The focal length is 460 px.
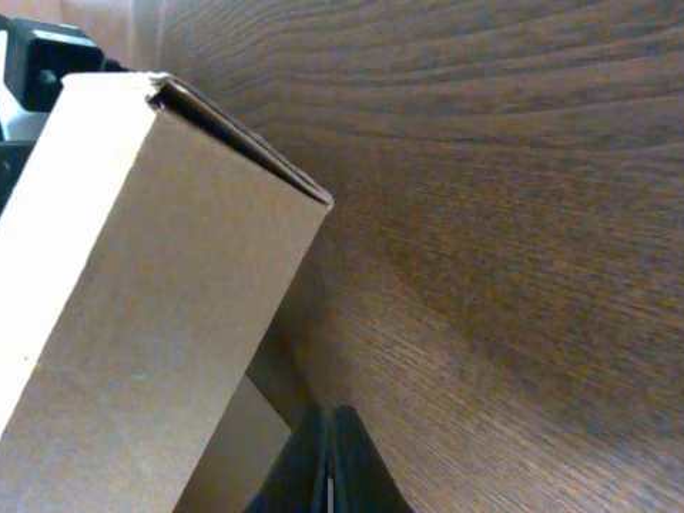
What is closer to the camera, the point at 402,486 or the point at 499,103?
the point at 499,103

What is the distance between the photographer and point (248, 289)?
0.307 ft

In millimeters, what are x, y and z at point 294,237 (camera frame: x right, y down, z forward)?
(-10, -4, 96)

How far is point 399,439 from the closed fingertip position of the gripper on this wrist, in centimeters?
6.0

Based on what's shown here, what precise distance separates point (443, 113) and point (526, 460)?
0.085 m

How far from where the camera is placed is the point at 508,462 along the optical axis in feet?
0.367

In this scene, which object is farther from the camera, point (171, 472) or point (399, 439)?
point (399, 439)

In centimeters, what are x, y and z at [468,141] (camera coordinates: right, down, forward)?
(3.0, -2.7, 10.9)

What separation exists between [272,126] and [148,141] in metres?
0.121

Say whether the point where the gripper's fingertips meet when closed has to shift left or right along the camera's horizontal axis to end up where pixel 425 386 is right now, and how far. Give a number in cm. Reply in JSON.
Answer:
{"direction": "right", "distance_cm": 2.6}

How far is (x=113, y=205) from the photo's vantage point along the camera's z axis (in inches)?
2.90

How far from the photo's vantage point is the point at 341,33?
0.144 metres

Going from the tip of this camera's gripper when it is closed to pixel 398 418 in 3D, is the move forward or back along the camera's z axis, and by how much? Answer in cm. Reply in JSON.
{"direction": "forward", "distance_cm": 5.0}

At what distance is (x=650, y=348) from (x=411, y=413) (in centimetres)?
7.4

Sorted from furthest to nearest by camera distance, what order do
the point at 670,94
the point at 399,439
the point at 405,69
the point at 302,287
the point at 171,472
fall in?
the point at 302,287
the point at 399,439
the point at 405,69
the point at 171,472
the point at 670,94

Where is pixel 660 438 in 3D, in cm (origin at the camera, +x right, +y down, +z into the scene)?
(5.7, 3.2, 8.3)

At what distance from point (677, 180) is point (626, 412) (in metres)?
0.043

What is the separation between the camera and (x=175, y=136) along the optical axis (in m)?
0.076

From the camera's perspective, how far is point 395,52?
0.411ft

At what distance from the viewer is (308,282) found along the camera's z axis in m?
0.181

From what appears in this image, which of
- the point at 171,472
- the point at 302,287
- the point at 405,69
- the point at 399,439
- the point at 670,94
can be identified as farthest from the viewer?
the point at 302,287

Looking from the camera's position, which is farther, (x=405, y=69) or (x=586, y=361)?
(x=405, y=69)

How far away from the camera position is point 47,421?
80 millimetres

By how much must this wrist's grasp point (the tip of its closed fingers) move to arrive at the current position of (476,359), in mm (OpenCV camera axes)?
(36, -9, 21)

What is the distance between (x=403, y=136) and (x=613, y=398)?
79 millimetres

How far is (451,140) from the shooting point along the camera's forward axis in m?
0.114

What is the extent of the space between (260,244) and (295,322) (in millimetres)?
106
